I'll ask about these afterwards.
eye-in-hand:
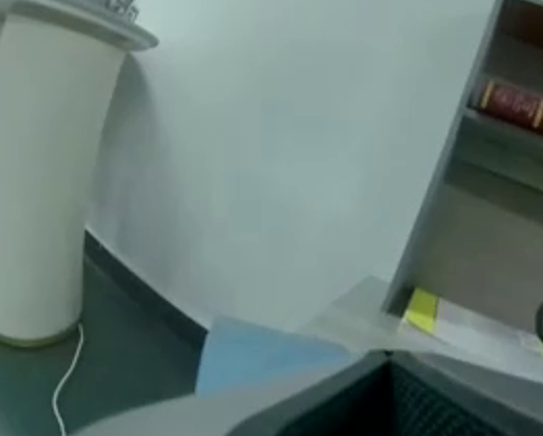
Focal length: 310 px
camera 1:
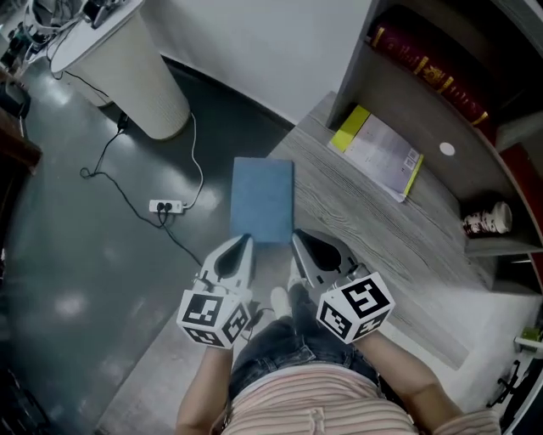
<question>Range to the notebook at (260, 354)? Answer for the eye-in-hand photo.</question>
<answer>302 millimetres.</answer>
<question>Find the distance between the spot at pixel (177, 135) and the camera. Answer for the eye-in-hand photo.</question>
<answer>893 millimetres.</answer>
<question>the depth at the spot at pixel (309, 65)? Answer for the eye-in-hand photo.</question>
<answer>657 millimetres.</answer>
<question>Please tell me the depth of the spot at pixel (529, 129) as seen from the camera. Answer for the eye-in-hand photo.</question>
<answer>310 millimetres.</answer>
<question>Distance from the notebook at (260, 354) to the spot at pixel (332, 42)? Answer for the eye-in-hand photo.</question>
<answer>620 millimetres.</answer>
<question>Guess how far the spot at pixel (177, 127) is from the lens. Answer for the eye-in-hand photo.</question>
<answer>892 millimetres.</answer>
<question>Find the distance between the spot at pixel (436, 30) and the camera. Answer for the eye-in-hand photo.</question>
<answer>496 millimetres.</answer>
